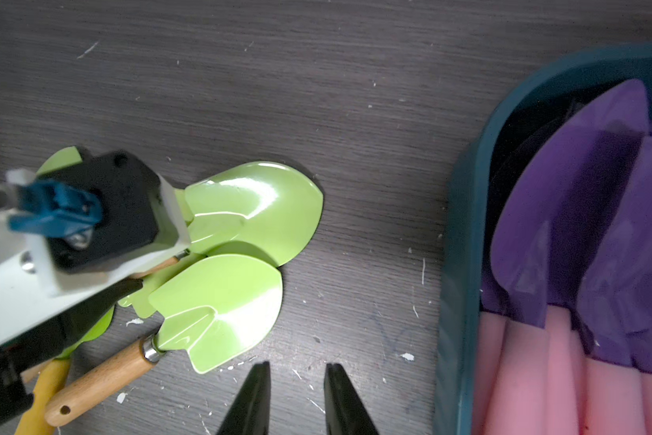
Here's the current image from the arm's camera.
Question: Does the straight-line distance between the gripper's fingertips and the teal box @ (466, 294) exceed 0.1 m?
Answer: No

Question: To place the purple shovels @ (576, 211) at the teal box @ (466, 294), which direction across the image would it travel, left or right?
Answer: Left

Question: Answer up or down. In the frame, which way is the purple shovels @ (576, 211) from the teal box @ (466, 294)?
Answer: Up

